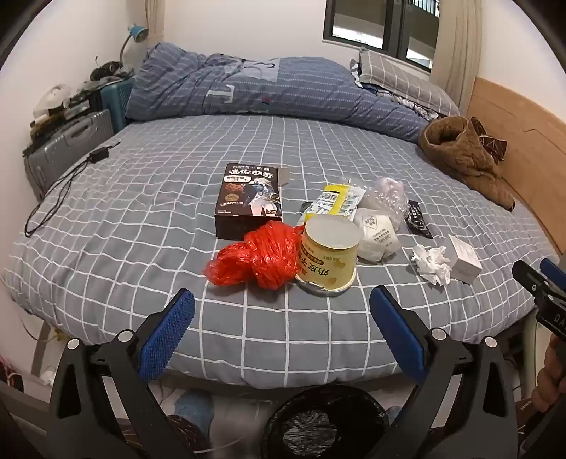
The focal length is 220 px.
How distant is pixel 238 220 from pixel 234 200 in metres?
0.033

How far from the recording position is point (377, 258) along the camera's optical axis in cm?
28.7

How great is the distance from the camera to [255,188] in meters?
0.323

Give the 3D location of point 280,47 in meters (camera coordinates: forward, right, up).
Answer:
(0.907, -0.004, 1.053)

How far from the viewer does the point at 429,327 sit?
8.74 inches

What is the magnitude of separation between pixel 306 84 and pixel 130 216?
33.20 inches

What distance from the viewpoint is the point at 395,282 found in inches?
10.38

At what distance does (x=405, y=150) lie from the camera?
0.757m

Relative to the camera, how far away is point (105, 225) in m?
0.286

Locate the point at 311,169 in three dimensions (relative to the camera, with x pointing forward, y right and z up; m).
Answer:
(0.496, 0.072, 0.148)

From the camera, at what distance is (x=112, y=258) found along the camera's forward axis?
248mm

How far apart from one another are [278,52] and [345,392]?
1.488m

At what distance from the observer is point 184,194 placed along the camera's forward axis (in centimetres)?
37.8

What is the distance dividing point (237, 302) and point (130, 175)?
1.423ft

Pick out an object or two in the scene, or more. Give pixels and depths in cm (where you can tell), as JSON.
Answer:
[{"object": "bed", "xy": [142, 198], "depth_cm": 36.0}, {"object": "white mask", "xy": [377, 233], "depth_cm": 28.9}, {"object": "bin", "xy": [325, 424]}, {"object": "yellow cup", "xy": [327, 256], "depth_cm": 22.4}, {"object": "yellow wrapper", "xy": [334, 201], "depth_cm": 35.6}, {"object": "red bag", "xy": [258, 260], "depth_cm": 21.6}]

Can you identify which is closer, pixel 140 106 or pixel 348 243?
pixel 348 243

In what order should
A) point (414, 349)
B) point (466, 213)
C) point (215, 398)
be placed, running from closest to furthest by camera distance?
point (414, 349)
point (466, 213)
point (215, 398)
